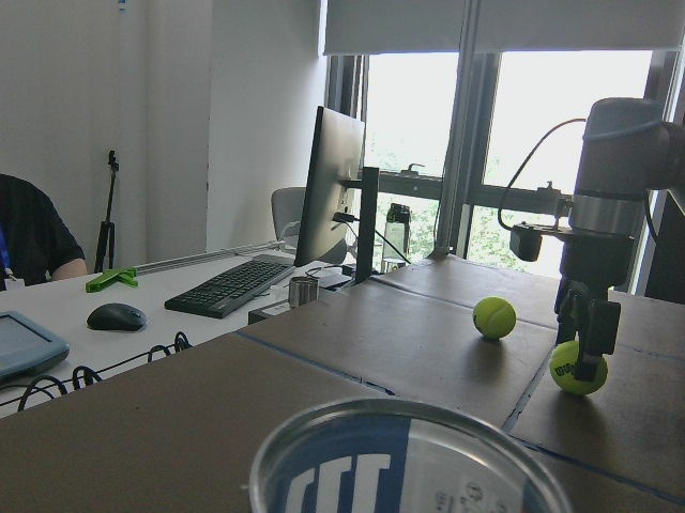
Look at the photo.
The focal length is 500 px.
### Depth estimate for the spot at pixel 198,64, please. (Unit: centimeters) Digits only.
215.9

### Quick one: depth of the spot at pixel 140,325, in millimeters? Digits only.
967

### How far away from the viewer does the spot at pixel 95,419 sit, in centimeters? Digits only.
49.5

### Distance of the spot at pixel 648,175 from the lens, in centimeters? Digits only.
53.6

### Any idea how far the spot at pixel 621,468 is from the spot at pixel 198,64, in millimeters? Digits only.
2171

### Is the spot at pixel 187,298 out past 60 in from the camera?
no

